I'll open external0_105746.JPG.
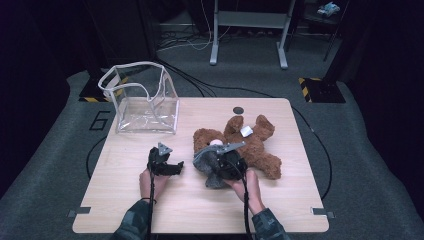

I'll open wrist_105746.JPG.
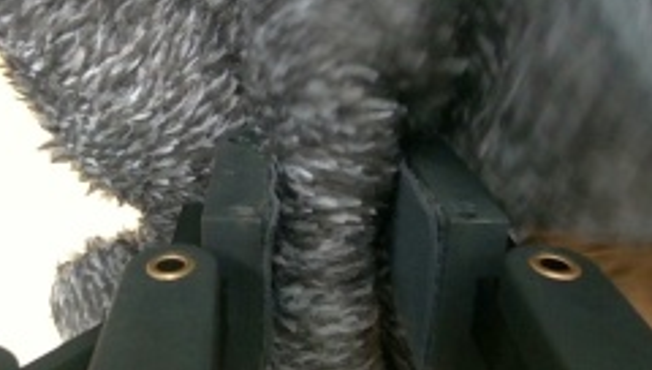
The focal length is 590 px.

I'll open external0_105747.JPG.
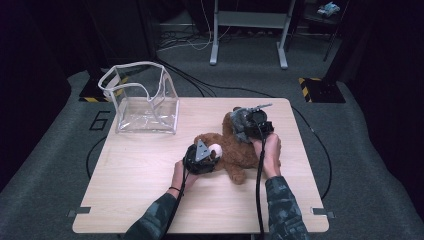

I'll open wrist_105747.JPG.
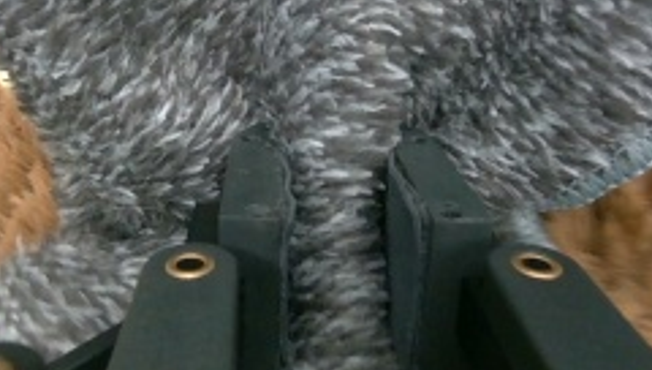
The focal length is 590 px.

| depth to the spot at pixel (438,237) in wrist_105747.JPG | 7.8 cm |
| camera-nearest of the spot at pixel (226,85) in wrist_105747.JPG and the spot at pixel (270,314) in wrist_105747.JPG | the spot at pixel (270,314) in wrist_105747.JPG |
